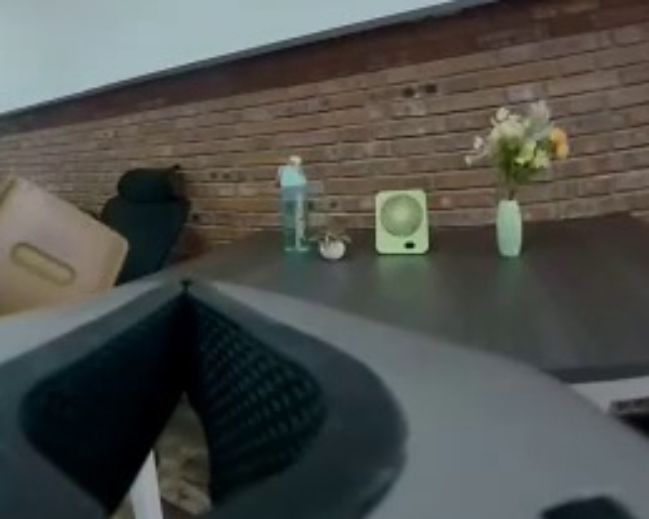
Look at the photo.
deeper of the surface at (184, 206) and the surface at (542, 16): The surface at (184, 206).
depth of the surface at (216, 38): 1.22 m.
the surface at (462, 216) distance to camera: 1.28 m.
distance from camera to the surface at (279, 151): 1.41 m.
